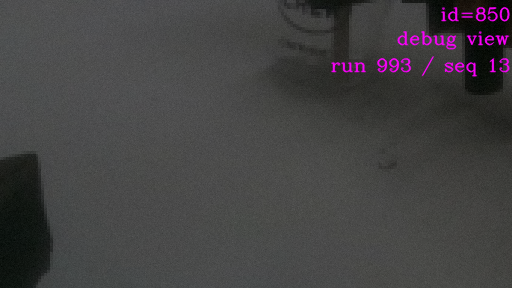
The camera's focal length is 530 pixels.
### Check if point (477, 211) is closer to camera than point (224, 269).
No.

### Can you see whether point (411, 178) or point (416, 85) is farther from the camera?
point (416, 85)

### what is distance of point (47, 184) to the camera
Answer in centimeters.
21.9

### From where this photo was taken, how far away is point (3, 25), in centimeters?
34.6

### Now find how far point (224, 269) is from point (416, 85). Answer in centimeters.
22.7

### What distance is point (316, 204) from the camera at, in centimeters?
23.7

